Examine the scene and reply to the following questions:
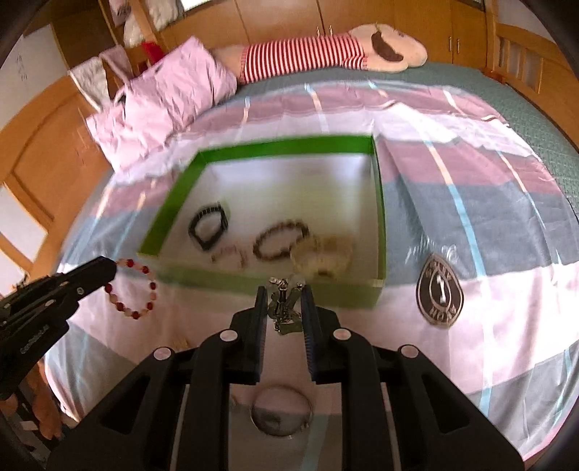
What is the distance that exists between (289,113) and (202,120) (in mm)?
301

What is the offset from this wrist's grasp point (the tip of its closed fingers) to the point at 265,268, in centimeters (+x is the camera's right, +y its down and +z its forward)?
(-2.6, 0.1, 13.0)

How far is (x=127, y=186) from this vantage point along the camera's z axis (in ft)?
1.609

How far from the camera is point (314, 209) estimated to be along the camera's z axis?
0.293 metres

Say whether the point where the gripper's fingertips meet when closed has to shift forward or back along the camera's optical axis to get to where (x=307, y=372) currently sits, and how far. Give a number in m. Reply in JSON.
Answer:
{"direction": "forward", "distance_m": 0.055}

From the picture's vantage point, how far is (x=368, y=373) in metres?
0.055

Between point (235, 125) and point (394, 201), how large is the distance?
44.0cm

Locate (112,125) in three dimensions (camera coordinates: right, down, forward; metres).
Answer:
(-0.568, -0.363, 0.494)

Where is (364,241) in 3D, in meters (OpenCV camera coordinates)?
(0.091, 0.005, 0.250)

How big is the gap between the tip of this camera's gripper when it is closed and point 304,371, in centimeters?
11.0

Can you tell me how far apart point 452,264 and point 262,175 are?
30.1cm

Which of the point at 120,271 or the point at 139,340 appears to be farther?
the point at 120,271

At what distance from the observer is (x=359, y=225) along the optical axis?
0.862 ft

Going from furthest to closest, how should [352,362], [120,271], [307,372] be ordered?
[120,271], [307,372], [352,362]

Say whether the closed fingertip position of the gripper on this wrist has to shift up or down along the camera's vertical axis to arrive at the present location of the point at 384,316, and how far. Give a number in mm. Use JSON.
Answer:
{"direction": "down", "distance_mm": 43}

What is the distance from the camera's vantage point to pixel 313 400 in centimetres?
16.7

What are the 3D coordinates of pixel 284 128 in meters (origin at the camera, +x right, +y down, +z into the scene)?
(-0.004, -0.236, 0.446)

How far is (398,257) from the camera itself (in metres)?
0.228

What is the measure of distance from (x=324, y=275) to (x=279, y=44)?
967mm

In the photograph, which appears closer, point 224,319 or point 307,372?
point 307,372

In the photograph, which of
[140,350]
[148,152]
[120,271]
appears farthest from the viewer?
[148,152]

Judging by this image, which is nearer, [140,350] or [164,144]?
[140,350]

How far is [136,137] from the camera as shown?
52.5cm

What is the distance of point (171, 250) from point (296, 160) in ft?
0.725

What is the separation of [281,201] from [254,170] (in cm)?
7.6

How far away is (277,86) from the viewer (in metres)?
0.661

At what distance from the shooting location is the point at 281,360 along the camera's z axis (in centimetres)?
19.7
